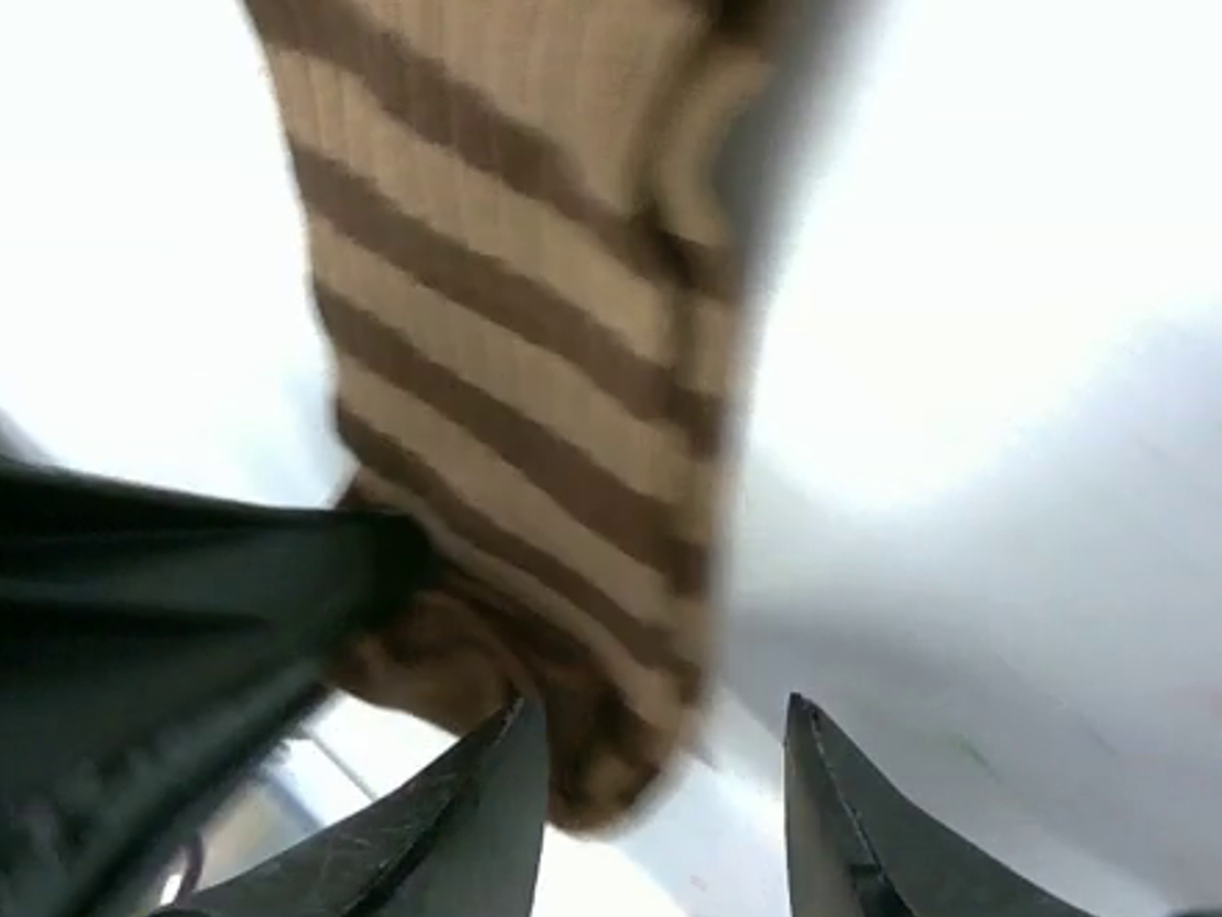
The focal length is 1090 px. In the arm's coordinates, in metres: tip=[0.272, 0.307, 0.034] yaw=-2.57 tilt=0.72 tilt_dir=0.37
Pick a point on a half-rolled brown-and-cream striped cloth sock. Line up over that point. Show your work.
Half-rolled brown-and-cream striped cloth sock: at (508, 106)
Where the gripper would land: (756, 647)
Error right in the image ≈ -0.029 m
Error up in the image ≈ 0.073 m
Image right, in the arm's axes = (cos(yaw), sin(yaw)) = (cos(-2.57), sin(-2.57)) = (-0.841, -0.541)
Image up, in the arm's axes = (-sin(yaw), cos(yaw)) = (0.541, -0.841)
Move = error right × image right + error up × image up = -0.029 × (-0.841, -0.541) + 0.073 × (0.541, -0.841) = (0.064, -0.046) m
New position = tip + move = (0.272, 0.307) + (0.064, -0.046) = (0.336, 0.261) m
Length of the move = √(0.064² + (-0.046)²) = 0.079 m
Lined up before moving (within 0.02 m)? 0.079 ≥ 0.02, so no
